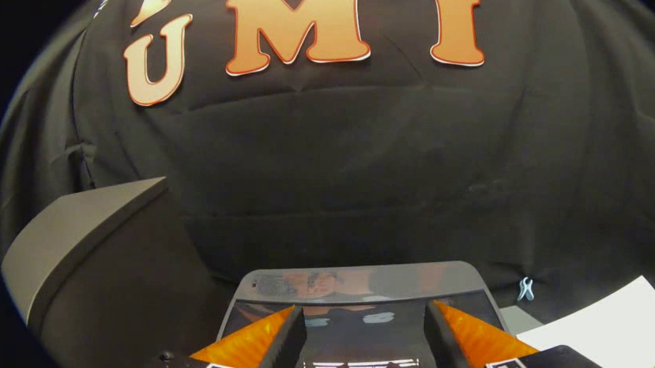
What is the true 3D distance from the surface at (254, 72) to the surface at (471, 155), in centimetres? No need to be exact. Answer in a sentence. From the surface at (254, 72) to the surface at (471, 155) it is 64 cm.
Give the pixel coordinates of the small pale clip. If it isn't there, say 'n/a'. (526, 288)
